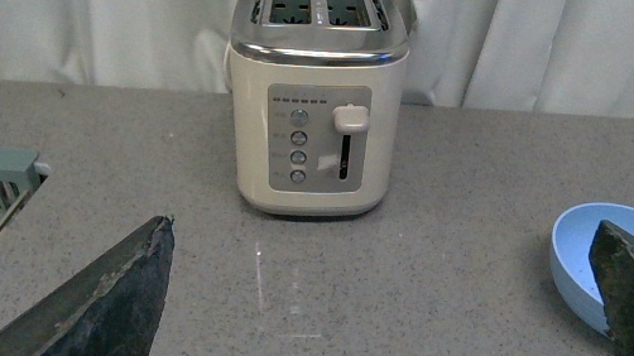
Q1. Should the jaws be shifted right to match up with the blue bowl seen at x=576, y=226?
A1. Yes.

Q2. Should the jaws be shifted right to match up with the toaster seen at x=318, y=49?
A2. No.

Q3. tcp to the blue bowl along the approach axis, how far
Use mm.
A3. Roughly 273 millimeters ahead of the tips.

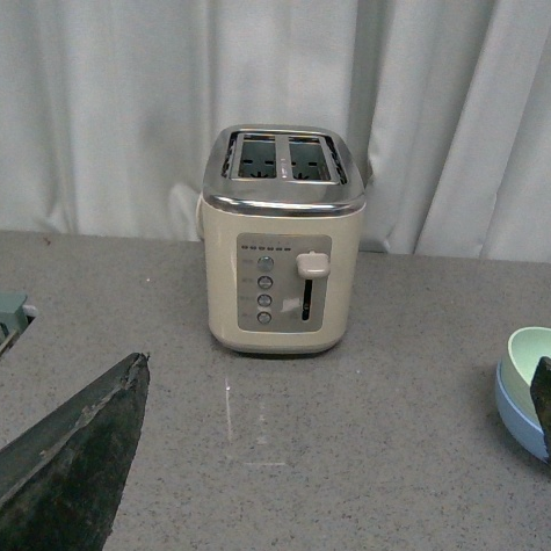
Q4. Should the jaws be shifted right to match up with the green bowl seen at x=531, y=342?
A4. Yes.

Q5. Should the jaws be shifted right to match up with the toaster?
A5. No.

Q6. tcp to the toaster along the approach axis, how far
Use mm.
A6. Roughly 298 millimeters ahead of the tips.

